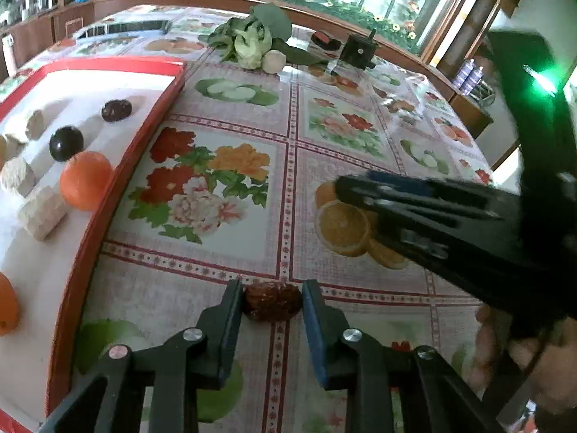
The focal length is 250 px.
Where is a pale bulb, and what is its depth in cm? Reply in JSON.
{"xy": [274, 62], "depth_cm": 25.2}
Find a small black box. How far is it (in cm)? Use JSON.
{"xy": [359, 50], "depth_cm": 36.2}
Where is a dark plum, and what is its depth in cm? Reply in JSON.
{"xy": [66, 142], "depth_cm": 12.4}
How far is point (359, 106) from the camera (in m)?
0.284
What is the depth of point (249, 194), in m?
0.163
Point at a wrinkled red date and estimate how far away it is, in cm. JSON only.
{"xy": [272, 302], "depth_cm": 11.2}
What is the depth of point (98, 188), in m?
0.113
